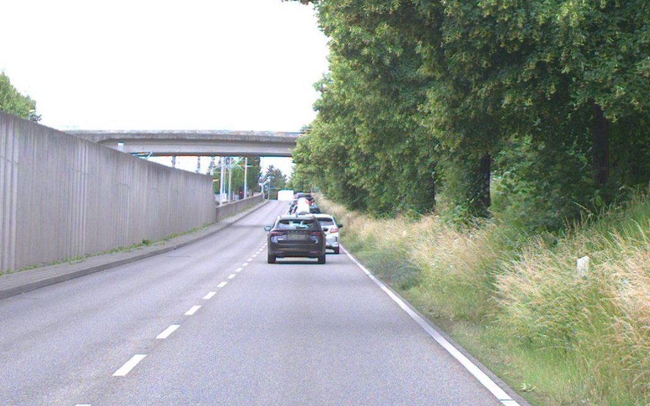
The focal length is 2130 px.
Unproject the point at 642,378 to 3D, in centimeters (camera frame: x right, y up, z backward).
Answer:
(251, -138, -1679)

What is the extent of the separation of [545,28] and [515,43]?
66 centimetres

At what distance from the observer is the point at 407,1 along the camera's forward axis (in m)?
27.8

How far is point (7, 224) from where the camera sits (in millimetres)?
41769

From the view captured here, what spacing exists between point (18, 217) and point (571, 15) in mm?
19178

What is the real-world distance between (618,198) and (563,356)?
7.24m

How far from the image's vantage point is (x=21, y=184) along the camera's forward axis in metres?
43.6

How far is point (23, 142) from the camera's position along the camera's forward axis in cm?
4376

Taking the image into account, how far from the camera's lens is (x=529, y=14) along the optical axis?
26339 millimetres

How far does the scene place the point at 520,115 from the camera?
3085cm

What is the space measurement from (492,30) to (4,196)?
55.0 ft

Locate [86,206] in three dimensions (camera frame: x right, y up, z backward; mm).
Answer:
(-6207, -104, -55412)

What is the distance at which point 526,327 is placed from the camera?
969 inches

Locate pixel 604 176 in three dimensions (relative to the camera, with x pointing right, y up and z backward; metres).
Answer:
(3.71, 0.34, -28.31)

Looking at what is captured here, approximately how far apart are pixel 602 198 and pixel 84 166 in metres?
28.0

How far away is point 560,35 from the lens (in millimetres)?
26505

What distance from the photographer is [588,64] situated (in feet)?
87.0
